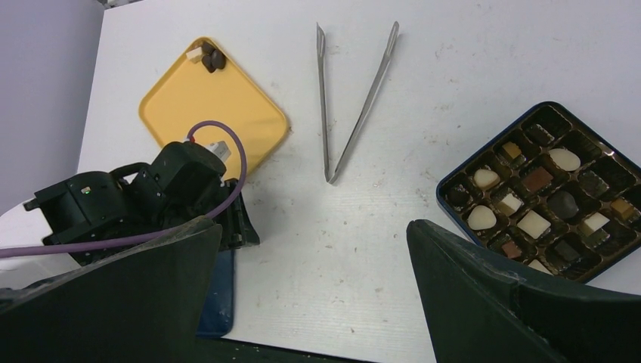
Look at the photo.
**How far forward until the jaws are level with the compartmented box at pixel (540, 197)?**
About 15.3cm.

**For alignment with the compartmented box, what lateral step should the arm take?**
26.9cm right.

